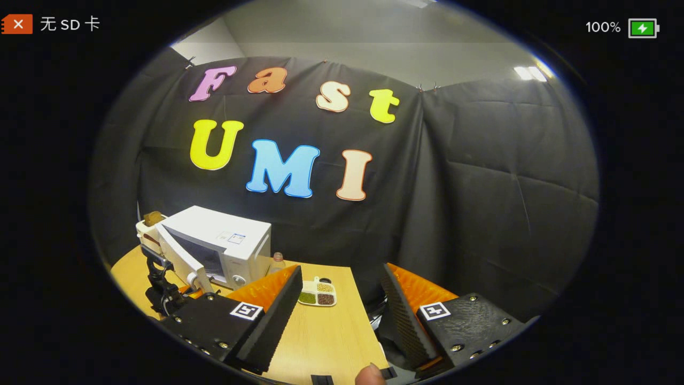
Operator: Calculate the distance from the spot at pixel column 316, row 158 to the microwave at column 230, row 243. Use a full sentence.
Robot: A straight line from the spot at pixel column 316, row 158 to the microwave at column 230, row 243 would be 23.5 inches long.
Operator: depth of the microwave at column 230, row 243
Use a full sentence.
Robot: Along the camera's viewing axis, the microwave at column 230, row 243 is 16.4 inches out.
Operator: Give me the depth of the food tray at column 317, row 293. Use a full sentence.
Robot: Looking through the camera, the food tray at column 317, row 293 is about 21.5 inches away.
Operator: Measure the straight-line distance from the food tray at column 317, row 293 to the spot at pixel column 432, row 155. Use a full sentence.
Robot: The actual distance between the food tray at column 317, row 293 and the spot at pixel column 432, row 155 is close to 38.8 inches.
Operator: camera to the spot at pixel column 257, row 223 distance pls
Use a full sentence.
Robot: The distance from the camera to the spot at pixel column 257, row 223 is 23.5 inches.
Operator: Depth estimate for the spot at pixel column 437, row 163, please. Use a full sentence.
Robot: The scene depth at the spot at pixel column 437, row 163 is 33.4 inches.
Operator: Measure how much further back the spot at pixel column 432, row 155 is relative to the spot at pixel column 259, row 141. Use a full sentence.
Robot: The camera's distance to the spot at pixel column 432, row 155 is greater than its distance to the spot at pixel column 259, row 141 by 5.4 inches.
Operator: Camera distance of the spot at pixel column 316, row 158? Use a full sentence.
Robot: Seen from the camera, the spot at pixel column 316, row 158 lies at a depth of 32.8 inches.
